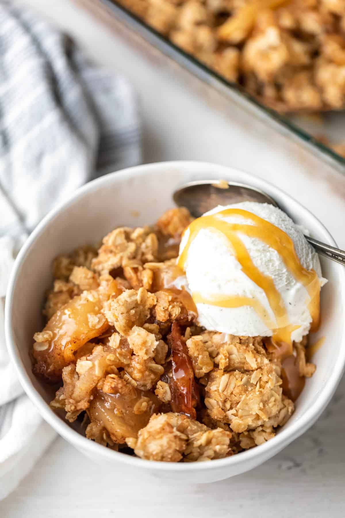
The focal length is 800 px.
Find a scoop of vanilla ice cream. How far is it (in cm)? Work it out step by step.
Position in the image: (234, 281)
Edges: (180, 254), (308, 295)
Apparent size = sqrt((308 - 180)^2 + (295 - 254)^2) = 134 px
Real size ≈ 5.3 cm
Distance from the camera = focal length * real size / apparent size = 800 * 5.3 / 134 = 31.6 cm
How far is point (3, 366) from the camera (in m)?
0.337
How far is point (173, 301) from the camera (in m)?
0.320
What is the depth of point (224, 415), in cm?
30.4
